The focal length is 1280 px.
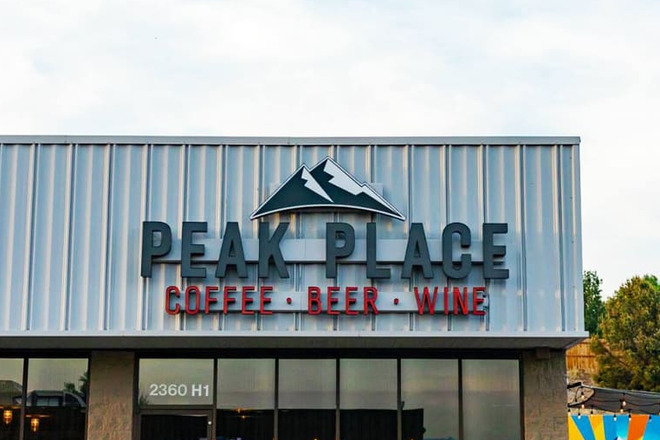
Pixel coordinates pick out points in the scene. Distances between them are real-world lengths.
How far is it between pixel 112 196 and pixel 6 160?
1655 mm

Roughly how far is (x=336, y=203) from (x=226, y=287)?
2.01 m

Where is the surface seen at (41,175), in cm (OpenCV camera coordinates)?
(-424, -65, 1889)

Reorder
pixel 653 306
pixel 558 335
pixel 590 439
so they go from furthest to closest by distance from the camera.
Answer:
1. pixel 653 306
2. pixel 590 439
3. pixel 558 335

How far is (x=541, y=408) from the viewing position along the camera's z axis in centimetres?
1924

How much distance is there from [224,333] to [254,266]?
1068 millimetres

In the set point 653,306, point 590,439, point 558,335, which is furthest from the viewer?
point 653,306

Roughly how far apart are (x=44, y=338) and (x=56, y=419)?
1579mm

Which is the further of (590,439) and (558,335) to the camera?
(590,439)

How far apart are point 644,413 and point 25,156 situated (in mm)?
19109

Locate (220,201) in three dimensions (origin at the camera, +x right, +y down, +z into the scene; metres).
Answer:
(-1.60, -0.27, 18.79)

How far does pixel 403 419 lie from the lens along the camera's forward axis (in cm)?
1949

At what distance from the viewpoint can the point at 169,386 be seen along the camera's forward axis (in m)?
19.6

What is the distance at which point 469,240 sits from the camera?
18.6 m

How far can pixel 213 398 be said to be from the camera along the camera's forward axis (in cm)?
1954

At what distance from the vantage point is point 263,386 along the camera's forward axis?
19.6 m

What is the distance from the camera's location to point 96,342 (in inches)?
749

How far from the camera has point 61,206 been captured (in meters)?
18.8

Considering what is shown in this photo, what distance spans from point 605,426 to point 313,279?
1774 centimetres

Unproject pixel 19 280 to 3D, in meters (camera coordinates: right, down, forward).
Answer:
(-4.47, 0.87, 18.53)

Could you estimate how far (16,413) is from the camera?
1960 cm

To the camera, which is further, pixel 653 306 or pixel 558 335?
pixel 653 306
